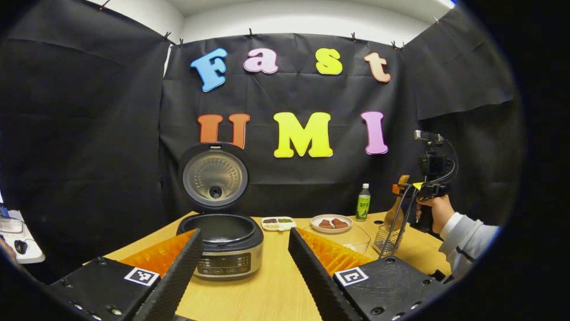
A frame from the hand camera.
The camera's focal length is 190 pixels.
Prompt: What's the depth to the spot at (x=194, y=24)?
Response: That's 56.2 in.

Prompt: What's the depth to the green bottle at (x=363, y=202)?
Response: That's 32.6 in.

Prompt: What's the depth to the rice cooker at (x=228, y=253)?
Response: That's 13.5 in.

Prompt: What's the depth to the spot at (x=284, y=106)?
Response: That's 42.4 in.

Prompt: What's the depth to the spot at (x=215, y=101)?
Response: That's 41.0 in.

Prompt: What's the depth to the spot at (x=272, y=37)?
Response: That's 40.6 in.

